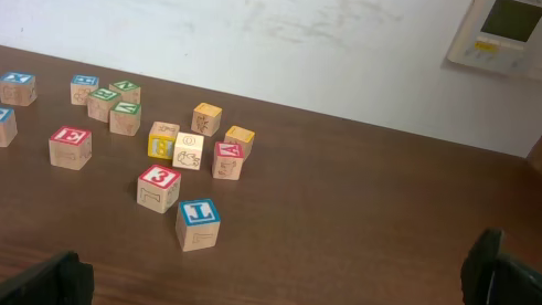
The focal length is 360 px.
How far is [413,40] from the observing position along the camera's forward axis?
22.73 inches

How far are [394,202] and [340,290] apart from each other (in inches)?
7.00

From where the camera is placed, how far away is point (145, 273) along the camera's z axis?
281mm

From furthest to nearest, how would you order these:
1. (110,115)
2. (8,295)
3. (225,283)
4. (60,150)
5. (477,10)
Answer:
(477,10)
(110,115)
(60,150)
(225,283)
(8,295)

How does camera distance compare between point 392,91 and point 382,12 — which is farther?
point 392,91

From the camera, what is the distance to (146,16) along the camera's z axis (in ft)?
1.79

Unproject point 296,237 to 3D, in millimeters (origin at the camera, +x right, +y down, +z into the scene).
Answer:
(25, 84, 359)

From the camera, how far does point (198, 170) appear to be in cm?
41.1

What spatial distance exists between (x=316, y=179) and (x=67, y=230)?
0.920 ft

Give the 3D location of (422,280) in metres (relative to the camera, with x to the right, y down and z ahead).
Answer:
(0.146, 0.123, 0.353)

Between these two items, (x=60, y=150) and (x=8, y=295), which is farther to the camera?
(x=60, y=150)

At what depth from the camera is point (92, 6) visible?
53.6cm

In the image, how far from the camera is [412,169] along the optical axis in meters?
0.55

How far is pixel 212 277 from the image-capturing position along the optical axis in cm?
29.4

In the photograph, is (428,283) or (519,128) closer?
(428,283)

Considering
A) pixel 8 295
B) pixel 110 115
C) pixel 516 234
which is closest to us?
pixel 8 295

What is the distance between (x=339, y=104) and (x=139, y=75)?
0.35 m

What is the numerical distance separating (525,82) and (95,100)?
687 millimetres

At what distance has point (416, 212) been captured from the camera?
1.474ft

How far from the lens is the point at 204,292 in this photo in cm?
28.1

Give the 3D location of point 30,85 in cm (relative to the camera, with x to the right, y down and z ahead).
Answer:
(-29.8, -8.3, 42.9)

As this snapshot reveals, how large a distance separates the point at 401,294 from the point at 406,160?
27.9 cm

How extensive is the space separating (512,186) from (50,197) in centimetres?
64.1
